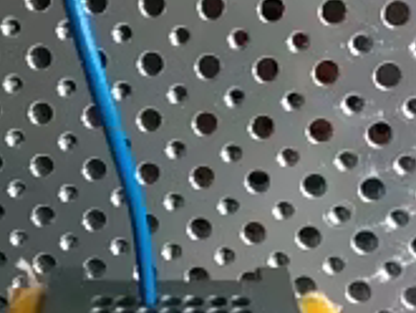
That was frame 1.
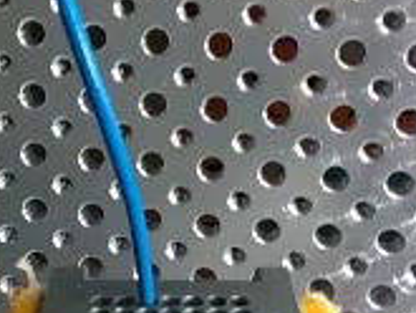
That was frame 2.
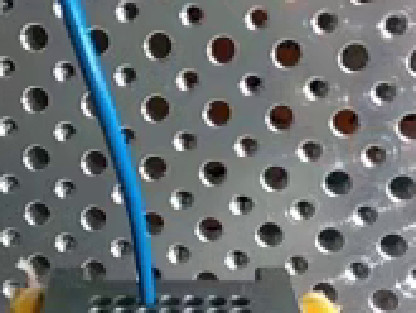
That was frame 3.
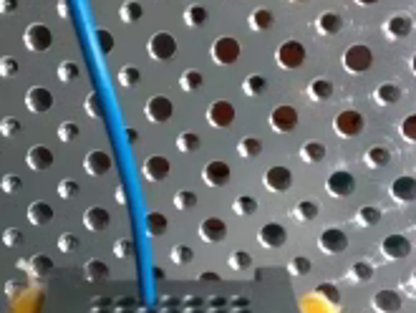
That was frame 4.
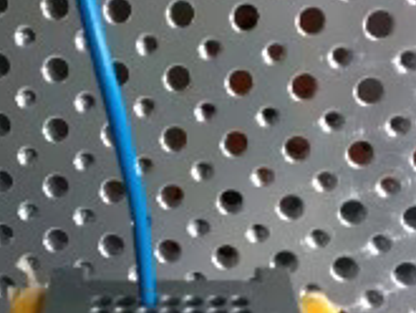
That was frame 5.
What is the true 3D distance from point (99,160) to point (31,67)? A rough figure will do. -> About 0.04m.
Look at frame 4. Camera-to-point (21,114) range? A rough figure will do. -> About 0.25m.
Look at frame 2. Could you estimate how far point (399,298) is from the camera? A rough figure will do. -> About 0.26m.
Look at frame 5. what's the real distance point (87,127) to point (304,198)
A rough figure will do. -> About 0.08m.
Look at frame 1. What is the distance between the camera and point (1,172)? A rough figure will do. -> About 0.28m.
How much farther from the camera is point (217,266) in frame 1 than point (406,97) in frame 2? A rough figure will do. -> 0.05m.
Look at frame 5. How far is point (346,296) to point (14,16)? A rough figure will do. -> About 0.15m.
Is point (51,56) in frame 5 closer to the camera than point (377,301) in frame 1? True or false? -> True.
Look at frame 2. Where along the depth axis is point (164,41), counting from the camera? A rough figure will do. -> About 0.24m.
